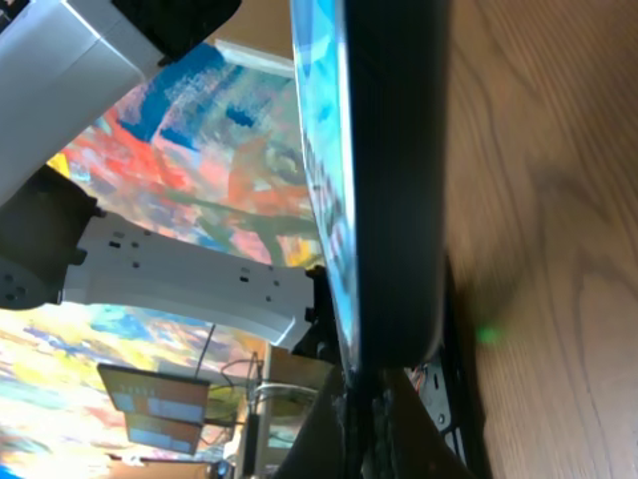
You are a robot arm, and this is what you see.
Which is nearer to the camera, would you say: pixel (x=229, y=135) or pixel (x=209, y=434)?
pixel (x=229, y=135)
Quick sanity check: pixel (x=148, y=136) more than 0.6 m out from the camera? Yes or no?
yes
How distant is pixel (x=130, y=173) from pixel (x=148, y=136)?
0.13 m
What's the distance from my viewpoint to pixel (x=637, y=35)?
0.28 m
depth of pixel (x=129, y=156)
1.02 m
